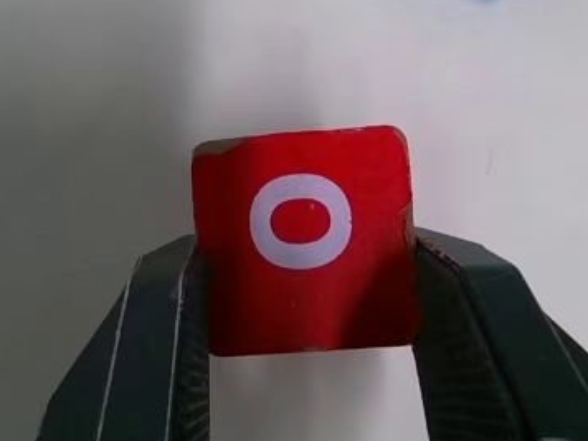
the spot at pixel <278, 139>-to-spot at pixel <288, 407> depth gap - 0.021m.
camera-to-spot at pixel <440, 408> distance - 0.085m.
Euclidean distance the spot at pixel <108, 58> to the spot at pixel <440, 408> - 0.093m.
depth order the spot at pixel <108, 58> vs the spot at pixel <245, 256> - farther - The spot at pixel <108, 58>.
